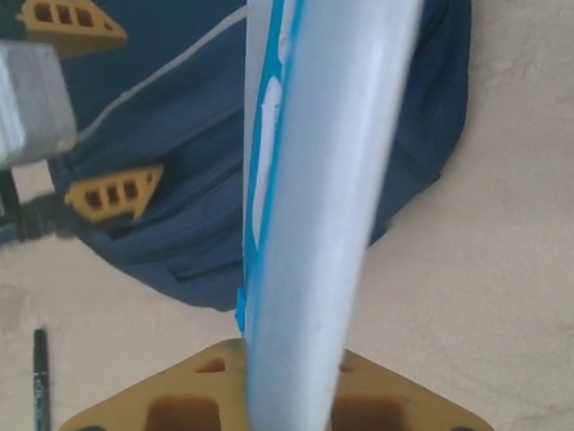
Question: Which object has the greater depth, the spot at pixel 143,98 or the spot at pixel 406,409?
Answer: the spot at pixel 143,98

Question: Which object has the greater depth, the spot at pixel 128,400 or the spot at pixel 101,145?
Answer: the spot at pixel 101,145

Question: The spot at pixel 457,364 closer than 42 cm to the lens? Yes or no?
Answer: yes

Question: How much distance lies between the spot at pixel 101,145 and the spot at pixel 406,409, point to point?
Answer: 27.8 cm

